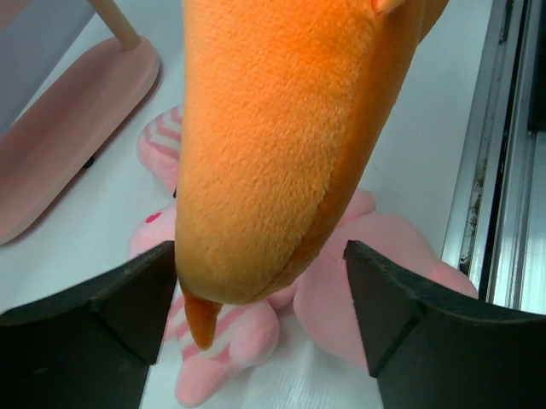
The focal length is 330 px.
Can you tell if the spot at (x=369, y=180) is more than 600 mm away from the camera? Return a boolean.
false

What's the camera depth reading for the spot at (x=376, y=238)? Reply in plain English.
Along the camera's viewing axis, the spot at (x=376, y=238) is 241 mm out.

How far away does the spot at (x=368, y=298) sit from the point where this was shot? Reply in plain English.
The distance from the camera to the spot at (x=368, y=298) is 112 mm.

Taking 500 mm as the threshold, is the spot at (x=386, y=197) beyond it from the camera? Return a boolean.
false

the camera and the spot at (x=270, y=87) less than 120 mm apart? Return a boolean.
true

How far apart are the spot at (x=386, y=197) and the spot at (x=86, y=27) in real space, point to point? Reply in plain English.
The distance from the spot at (x=386, y=197) to the spot at (x=86, y=27) is 676 mm.

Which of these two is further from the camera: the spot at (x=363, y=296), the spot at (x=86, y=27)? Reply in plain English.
Of the two, the spot at (x=363, y=296) and the spot at (x=86, y=27), the farther is the spot at (x=86, y=27).

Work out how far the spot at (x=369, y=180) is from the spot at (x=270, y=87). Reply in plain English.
The spot at (x=369, y=180) and the spot at (x=270, y=87) sit about 281 mm from each other.

